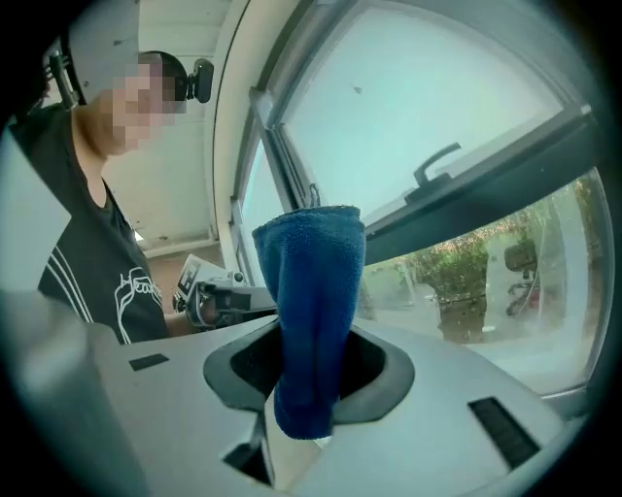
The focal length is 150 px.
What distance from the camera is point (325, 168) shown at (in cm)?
51.5

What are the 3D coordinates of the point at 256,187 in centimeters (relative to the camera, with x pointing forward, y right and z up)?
(118.3, -47.6, 50.8)

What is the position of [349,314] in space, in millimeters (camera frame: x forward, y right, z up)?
(71, 20, -36)

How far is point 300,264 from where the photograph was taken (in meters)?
0.074

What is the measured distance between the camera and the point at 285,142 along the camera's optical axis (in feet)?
1.994

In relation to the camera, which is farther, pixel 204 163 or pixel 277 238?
pixel 204 163

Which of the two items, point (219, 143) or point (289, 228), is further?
point (219, 143)

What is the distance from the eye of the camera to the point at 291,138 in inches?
24.05

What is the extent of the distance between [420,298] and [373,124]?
53.2 centimetres

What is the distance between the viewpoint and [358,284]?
0.243 ft

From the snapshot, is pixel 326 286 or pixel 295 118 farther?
pixel 295 118

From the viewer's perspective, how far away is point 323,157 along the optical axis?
1.667ft

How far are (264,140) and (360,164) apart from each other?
1.795 ft

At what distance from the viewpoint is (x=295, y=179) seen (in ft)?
1.884

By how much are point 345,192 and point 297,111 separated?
19.54 inches

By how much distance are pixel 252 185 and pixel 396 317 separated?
1444 mm

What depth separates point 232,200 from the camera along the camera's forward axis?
2141mm

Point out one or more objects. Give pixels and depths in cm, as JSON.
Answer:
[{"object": "blue cloth", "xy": [312, 312], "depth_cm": 7.1}]
